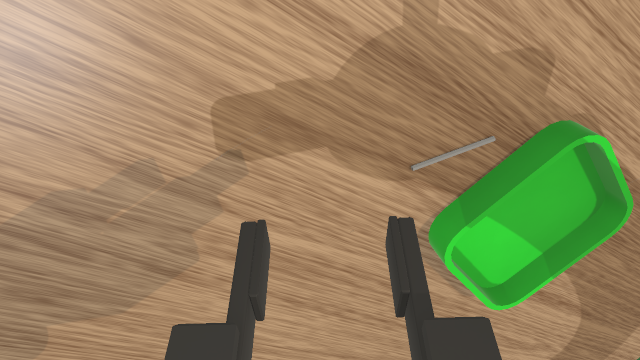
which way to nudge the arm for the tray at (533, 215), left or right Right.
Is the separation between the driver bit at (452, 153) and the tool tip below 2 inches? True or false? False.
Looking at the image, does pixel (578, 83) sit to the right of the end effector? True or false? True.
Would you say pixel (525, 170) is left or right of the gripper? Right.
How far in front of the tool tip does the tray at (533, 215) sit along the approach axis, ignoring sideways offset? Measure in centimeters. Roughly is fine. 9 centimeters.
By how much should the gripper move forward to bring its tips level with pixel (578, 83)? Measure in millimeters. 115 millimeters.
